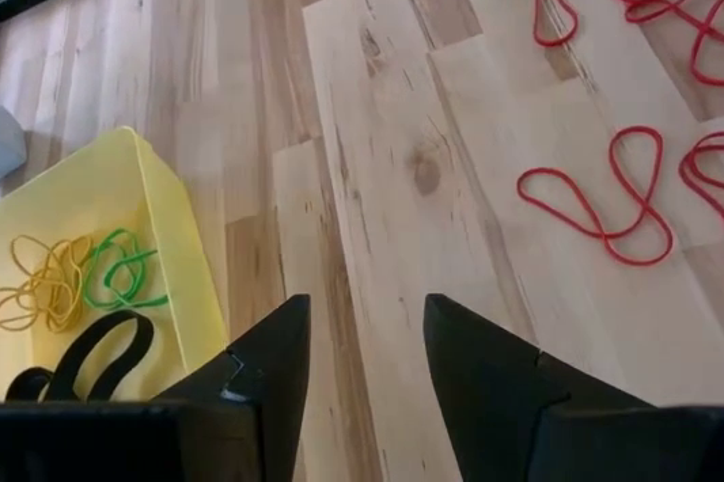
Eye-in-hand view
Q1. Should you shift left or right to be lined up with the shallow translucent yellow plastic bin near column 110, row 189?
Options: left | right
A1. left

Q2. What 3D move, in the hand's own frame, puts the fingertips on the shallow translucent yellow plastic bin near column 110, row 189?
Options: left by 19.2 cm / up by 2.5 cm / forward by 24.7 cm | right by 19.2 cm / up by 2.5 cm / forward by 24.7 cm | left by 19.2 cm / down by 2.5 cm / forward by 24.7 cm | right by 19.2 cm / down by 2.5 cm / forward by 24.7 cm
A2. left by 19.2 cm / down by 2.5 cm / forward by 24.7 cm

